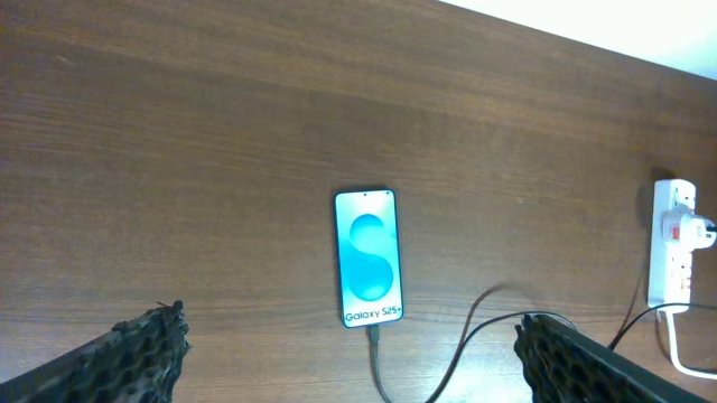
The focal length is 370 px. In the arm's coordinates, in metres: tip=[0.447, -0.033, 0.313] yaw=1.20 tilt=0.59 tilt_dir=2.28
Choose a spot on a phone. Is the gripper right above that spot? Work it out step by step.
Phone: pixel (364, 208)
Where the gripper would land: (271, 249)
Offset right in the image ≈ 0.105 m
Offset up in the image ≈ 0.047 m
Image right, in the arm's axes = (cos(yaw), sin(yaw)) = (cos(1.20), sin(1.20)) = (0.362, 0.932)
Image up, in the arm's axes = (-sin(yaw), cos(yaw)) = (-0.932, 0.362)
Move = offset right × image right + offset up × image up = 0.105 × (0.362, 0.932) + 0.047 × (-0.932, 0.362) = (-0.006, 0.115) m
Goal = tip + move = (0.447, -0.033) + (-0.006, 0.115) = (0.441, 0.082) m
Distance to move = √((-0.006)² + 0.115²) = 0.115 m
Lined up (within 0.02 m)? 0.115 ≥ 0.02, so no
